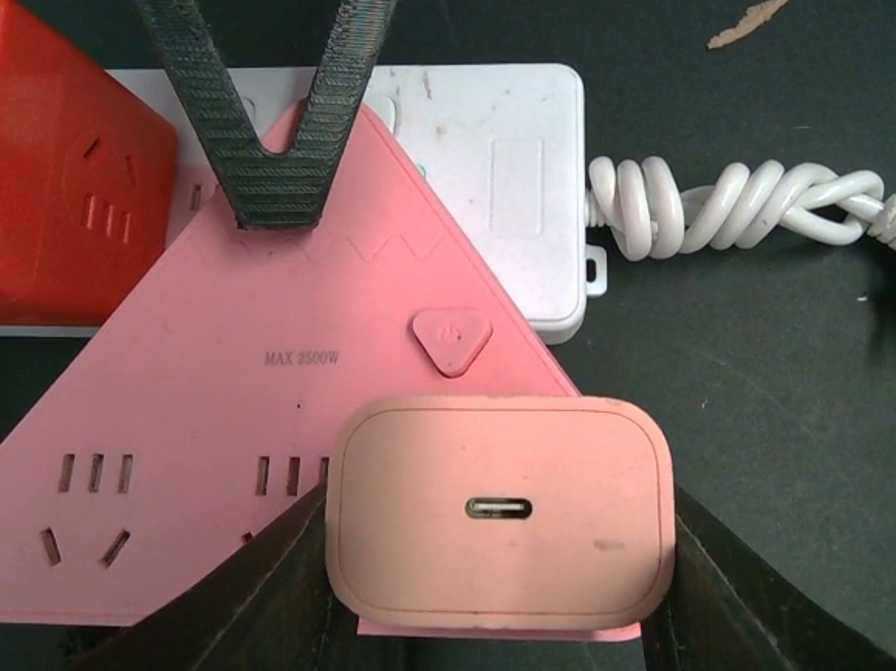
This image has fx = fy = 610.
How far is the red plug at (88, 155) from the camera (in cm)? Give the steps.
Actual span: about 6.0 cm
Opposite edges: (88, 59), (88, 323)
Apparent span = 323 - 59 = 264 px
Depth = focal length * actual span / apparent span = 610 * 6.0 / 264 = 13.9 cm
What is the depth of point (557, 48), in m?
0.209
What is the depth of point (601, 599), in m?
0.071
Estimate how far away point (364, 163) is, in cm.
13.7
